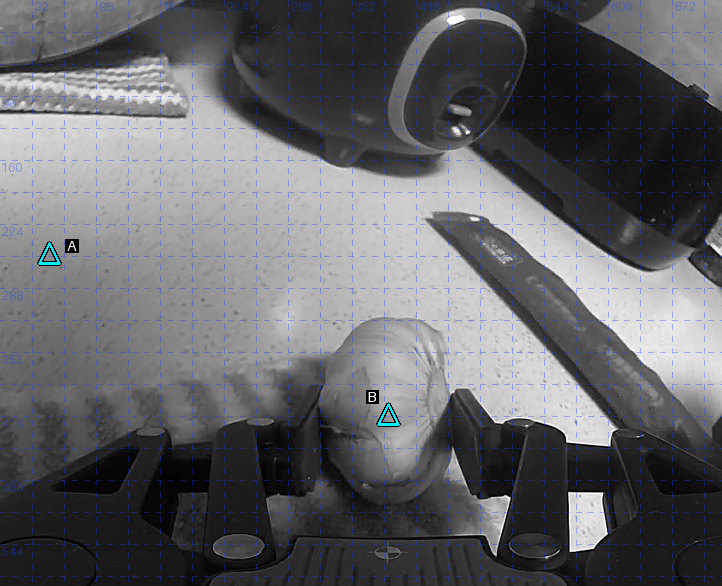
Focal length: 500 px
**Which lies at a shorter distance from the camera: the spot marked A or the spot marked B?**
The spot marked B, I think.

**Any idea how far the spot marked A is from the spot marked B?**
approx 156 millimeters

